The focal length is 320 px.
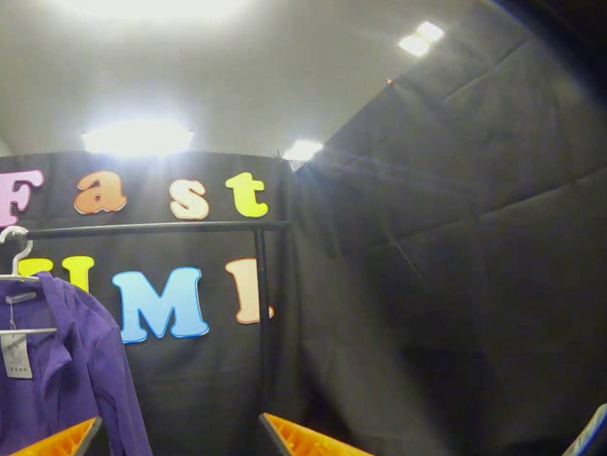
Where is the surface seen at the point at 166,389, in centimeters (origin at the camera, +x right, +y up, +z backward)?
(-45.8, -66.8, -89.6)

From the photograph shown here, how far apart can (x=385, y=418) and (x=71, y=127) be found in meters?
3.472

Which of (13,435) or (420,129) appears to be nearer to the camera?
(13,435)

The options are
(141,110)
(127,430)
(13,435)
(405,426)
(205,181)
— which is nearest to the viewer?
(13,435)

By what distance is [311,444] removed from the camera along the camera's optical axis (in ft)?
0.349

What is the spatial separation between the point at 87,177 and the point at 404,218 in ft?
4.301

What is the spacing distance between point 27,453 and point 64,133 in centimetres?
346.4

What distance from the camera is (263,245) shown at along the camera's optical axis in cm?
51.5

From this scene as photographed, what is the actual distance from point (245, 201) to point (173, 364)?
91.1 centimetres

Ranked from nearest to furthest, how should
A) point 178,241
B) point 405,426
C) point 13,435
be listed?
1. point 13,435
2. point 405,426
3. point 178,241

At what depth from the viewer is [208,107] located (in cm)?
273.0

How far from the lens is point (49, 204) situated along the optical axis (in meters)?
0.999

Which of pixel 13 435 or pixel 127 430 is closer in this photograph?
pixel 13 435

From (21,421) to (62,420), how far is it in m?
0.073

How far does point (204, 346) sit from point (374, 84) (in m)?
2.947

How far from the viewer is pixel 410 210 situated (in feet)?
3.008

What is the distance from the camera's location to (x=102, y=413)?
34.4cm

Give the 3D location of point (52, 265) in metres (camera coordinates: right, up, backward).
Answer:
(-0.957, -0.136, -0.901)

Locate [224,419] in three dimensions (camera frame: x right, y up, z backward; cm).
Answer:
(-24.3, -83.5, -96.1)

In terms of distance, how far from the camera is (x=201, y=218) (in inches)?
52.31

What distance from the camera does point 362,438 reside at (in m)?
0.755

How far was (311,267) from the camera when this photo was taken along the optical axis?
1308 mm

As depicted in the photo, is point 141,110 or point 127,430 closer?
point 127,430
